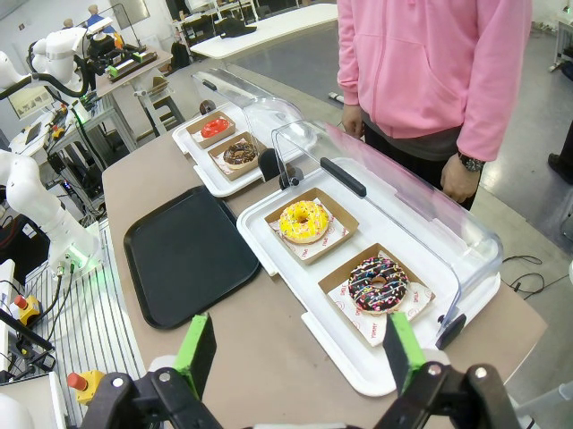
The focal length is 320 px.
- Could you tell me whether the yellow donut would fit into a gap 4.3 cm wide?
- Nope.
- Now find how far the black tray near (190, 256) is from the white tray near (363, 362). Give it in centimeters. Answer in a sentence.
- As the crow flies, the white tray near (363, 362) to the black tray near (190, 256) is 41.2 cm.
